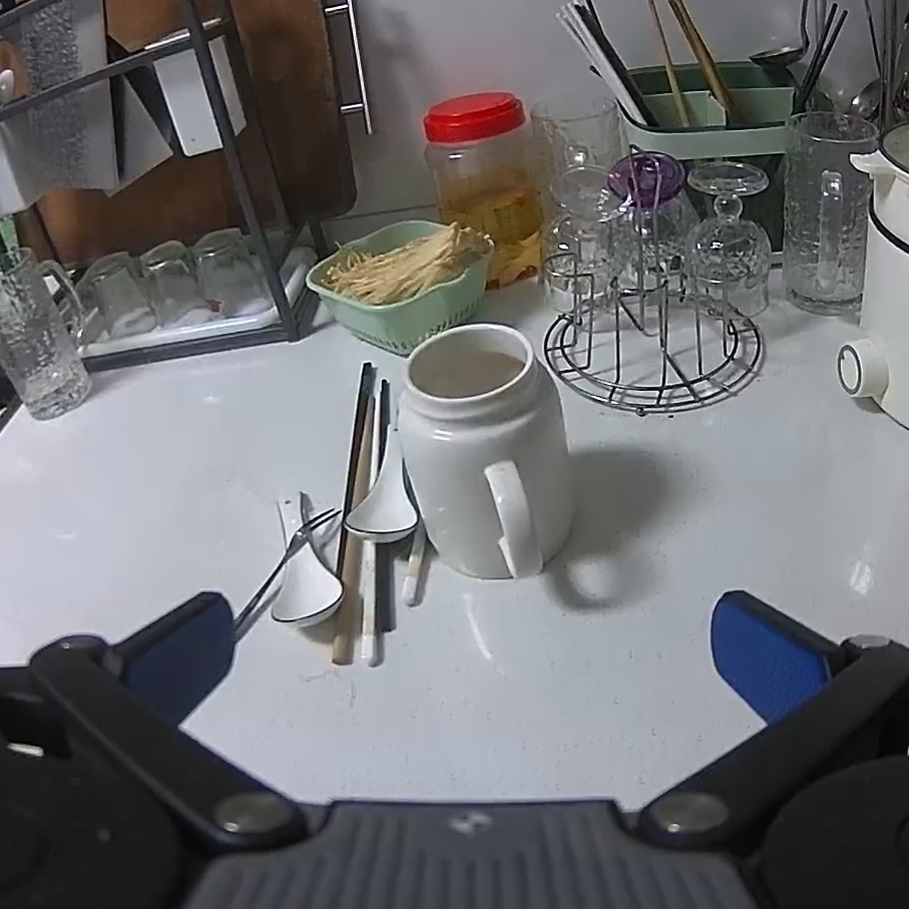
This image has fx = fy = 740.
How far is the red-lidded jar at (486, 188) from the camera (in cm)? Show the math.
Real span: about 9.1 cm
Endpoints: (437, 197), (535, 181)
Apparent span = sqrt((535 - 437)^2 + (197 - 181)^2) = 99 px
Distance from the camera = focal length * real span / apparent span = 740 * 9.1 / 99 = 68.0 cm
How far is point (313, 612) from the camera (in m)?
0.411
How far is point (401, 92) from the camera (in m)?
0.692
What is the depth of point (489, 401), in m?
0.357
